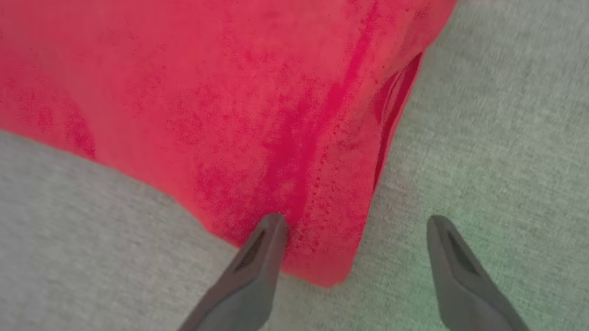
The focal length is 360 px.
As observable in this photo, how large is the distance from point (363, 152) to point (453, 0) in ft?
0.173

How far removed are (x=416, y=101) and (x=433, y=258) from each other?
55 mm

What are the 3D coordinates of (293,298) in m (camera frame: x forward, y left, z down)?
(0.119, 0.000, 0.044)

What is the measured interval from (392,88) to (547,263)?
8.0cm

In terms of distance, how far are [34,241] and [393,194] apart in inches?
4.71

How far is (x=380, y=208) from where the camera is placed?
0.118 meters

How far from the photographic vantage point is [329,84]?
11.2 centimetres

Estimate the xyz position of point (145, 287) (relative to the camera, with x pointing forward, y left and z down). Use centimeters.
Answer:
(12.5, 4.7, 4.0)

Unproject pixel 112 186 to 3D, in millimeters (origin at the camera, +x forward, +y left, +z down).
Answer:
(128, 59, 7)

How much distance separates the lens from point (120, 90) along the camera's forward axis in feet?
0.408

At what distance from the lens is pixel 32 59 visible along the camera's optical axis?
5.12 inches

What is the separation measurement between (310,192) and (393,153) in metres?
0.032

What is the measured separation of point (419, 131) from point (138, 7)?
103 mm

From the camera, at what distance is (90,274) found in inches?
5.02

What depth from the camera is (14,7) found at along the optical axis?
0.434ft

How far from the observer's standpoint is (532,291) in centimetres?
11.0

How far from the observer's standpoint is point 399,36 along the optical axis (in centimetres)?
10.2

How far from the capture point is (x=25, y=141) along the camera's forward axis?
133 mm
